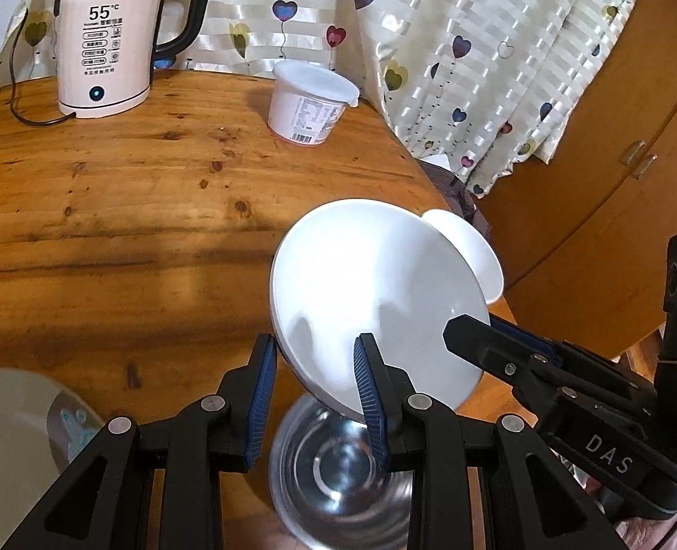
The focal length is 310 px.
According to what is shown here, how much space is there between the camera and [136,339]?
0.18 m

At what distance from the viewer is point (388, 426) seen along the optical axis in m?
0.07

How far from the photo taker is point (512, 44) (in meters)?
0.57

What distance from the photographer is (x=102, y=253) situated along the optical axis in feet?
0.66

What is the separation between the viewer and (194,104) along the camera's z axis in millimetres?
359

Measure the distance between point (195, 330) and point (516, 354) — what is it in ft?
0.66

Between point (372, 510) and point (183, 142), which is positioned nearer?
point (372, 510)

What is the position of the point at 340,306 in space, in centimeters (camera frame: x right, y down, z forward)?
(0.1, 1.7, 16.9)

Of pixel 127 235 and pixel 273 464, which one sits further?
pixel 127 235

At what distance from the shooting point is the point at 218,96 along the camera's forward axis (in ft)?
1.29

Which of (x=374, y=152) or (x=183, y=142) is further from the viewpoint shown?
(x=374, y=152)

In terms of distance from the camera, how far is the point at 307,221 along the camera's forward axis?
142mm

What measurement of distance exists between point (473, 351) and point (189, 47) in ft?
1.88

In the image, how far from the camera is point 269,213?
300mm

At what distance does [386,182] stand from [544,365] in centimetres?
36.5

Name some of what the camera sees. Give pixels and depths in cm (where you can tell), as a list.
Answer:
- lidded white tub (309, 104): 33.5 cm
- patterned white plate (3, 442)
- steel bowl (339, 482): 18.5 cm
- white shallow bowl (472, 242): 32.9 cm
- electric kettle (110, 33): 19.8 cm

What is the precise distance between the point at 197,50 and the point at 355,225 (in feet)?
1.60

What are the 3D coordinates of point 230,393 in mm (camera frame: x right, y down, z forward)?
(-31, 35, 84)
